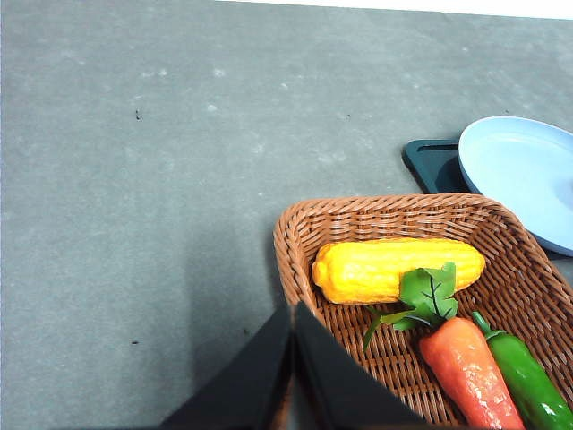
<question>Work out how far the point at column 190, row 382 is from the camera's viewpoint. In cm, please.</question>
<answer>The point at column 190, row 382 sits about 26.6 centimeters away.</answer>
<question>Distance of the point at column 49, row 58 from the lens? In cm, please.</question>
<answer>It's 47.1 centimeters away.</answer>
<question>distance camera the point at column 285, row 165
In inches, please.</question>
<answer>Maybe 16.4 inches.</answer>
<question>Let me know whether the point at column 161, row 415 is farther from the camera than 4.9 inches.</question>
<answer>yes</answer>
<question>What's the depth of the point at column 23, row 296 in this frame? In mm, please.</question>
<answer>I'd estimate 286 millimeters.</answer>
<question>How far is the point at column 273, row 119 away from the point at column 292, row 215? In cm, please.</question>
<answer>The distance is about 20.8 centimeters.</answer>
